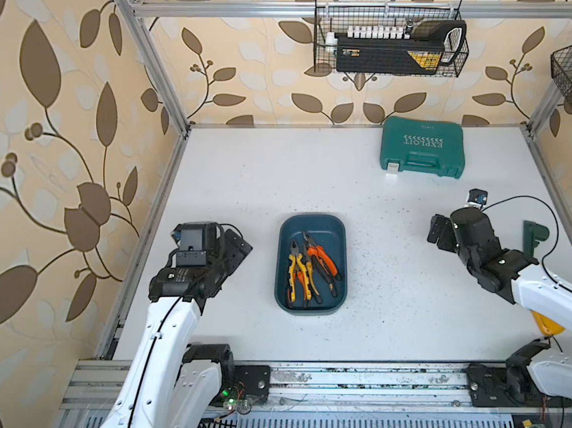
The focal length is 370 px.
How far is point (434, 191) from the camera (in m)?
1.077
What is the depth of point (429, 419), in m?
0.721
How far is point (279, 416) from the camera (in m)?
0.721
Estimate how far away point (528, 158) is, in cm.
115.6
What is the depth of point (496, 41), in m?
1.023
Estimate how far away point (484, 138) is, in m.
1.208
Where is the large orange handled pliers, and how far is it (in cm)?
(320, 258), 91.7 cm
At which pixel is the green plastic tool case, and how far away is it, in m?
(407, 144), 1.122 m
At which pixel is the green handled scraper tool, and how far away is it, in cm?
(533, 233), 95.9 cm
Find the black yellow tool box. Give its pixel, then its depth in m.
(421, 53), 0.853 m
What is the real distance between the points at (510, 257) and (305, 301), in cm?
45.3
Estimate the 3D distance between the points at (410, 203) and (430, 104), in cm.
35.9
